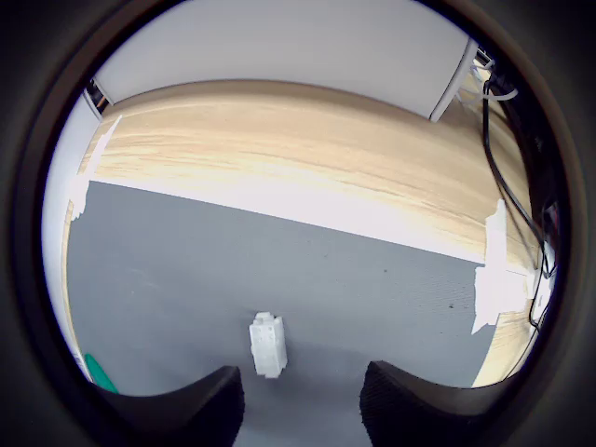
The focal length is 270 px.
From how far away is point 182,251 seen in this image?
129mm

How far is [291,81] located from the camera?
154 millimetres

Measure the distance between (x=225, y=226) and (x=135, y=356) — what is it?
117mm

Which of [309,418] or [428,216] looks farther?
[428,216]

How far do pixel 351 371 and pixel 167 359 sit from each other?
0.346 feet

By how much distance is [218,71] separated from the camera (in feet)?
0.484

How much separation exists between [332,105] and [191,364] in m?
0.179

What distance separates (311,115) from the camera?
0.148 m

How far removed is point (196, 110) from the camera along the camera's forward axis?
15.4cm

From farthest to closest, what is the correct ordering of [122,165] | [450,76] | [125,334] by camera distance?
[122,165] > [125,334] > [450,76]

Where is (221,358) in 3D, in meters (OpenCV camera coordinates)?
(-0.041, 0.066, 0.115)

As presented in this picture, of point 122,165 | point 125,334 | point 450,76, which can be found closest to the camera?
point 450,76

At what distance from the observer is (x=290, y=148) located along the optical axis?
0.466 ft

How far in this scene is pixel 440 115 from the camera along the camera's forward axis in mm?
134

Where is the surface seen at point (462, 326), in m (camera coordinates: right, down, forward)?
(0.096, 0.057, 0.112)

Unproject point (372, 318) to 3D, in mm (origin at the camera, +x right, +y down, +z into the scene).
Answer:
(35, 43, 118)

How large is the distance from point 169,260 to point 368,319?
10.9 cm

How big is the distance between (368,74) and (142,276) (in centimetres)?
18.4

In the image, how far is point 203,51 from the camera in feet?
0.390

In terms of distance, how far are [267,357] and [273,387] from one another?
0.033m

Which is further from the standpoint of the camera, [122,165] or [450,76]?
[122,165]

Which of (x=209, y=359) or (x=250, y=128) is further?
(x=250, y=128)

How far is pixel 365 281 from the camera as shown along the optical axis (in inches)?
4.83
